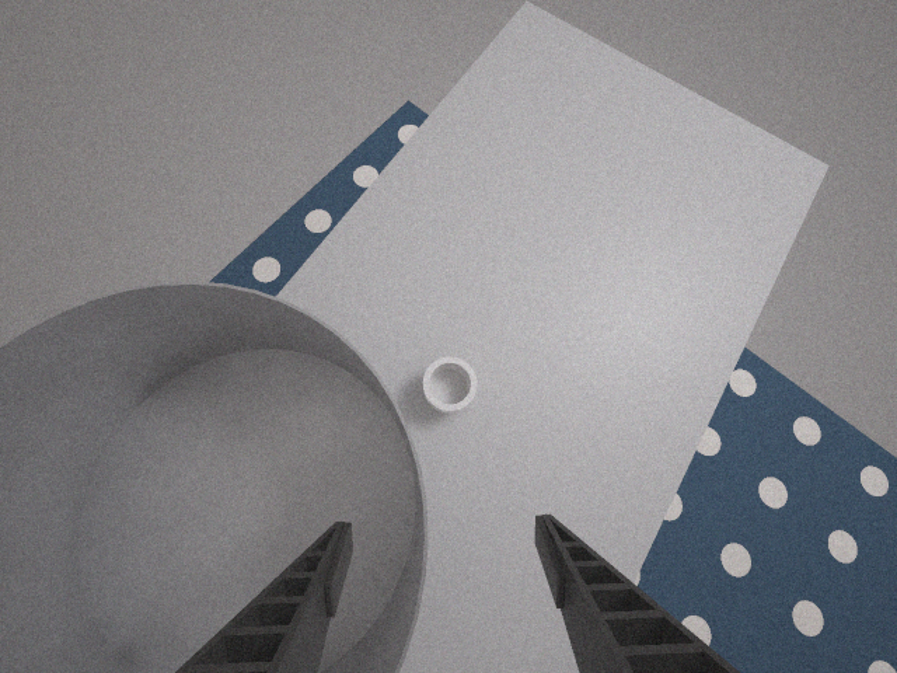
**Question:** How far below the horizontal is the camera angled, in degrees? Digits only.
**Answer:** 74

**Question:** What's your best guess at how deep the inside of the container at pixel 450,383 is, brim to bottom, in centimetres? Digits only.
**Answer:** 2.0

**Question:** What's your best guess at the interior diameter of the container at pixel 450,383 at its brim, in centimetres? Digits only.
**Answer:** 3.0

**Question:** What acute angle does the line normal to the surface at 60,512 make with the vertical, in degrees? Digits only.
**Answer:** 85

